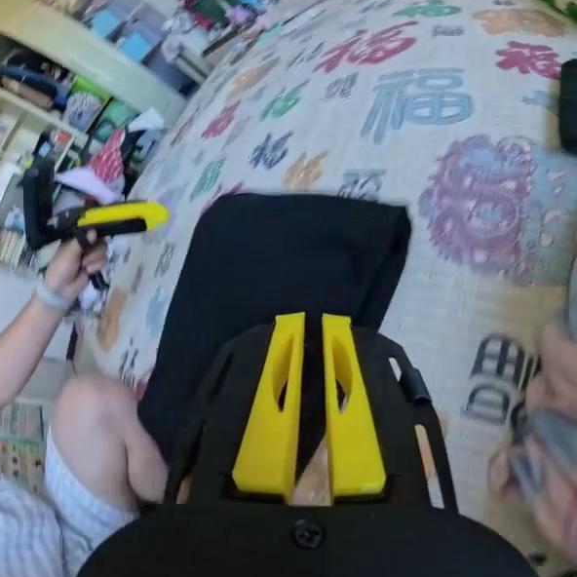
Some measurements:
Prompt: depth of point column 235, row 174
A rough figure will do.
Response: Point column 235, row 174 is at a depth of 359 mm.

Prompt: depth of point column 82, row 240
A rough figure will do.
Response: Point column 82, row 240 is at a depth of 284 mm.

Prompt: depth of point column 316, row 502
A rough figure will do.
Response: Point column 316, row 502 is at a depth of 153 mm.

